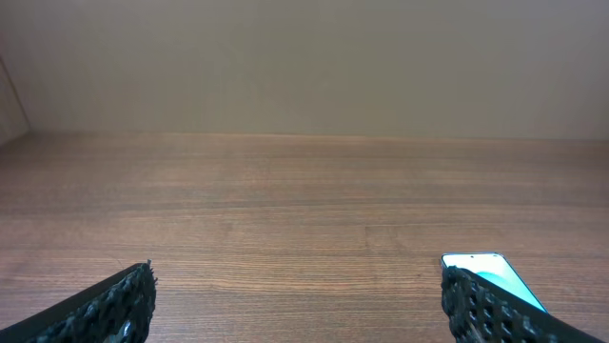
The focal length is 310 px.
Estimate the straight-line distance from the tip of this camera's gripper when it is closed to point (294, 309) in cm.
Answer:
21.0

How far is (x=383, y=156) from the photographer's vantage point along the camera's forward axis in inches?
21.95

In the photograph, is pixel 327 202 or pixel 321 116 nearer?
pixel 327 202

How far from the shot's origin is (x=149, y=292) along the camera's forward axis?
9.2 centimetres

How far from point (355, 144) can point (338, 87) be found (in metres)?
0.113

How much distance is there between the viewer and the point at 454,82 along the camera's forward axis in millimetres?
581

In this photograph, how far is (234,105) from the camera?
0.604m

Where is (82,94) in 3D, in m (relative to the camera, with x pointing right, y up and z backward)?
(-0.433, 0.151, -0.592)

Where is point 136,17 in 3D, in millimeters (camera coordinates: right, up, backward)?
(-290, 266, -525)

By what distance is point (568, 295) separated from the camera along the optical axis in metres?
0.302

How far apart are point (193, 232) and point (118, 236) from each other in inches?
3.42

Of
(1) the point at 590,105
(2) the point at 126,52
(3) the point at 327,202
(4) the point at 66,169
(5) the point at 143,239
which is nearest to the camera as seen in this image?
(5) the point at 143,239

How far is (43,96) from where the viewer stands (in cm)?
59.5

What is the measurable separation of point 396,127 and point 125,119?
21.59 inches

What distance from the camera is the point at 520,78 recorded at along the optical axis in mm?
577

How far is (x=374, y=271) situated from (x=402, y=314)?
2.12 inches

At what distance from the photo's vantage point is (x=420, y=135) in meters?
0.636

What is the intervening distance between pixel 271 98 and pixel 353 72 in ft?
0.531

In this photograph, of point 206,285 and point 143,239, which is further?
point 143,239

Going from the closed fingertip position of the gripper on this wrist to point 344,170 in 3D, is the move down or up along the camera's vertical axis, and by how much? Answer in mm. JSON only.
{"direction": "up", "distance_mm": 38}

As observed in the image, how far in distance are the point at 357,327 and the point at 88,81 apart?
63.4 cm

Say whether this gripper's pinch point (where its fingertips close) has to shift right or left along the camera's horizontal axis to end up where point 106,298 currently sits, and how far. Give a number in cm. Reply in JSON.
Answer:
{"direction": "left", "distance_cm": 4.6}

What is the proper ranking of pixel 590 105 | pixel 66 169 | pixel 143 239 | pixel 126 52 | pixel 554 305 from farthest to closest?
1. pixel 590 105
2. pixel 126 52
3. pixel 66 169
4. pixel 143 239
5. pixel 554 305

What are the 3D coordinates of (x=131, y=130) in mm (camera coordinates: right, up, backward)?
(-357, 87, -630)

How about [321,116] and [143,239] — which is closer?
[143,239]

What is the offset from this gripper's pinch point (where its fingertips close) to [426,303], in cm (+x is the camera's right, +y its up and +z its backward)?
(11.7, -9.1, -19.7)

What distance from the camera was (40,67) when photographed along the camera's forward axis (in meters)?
0.567
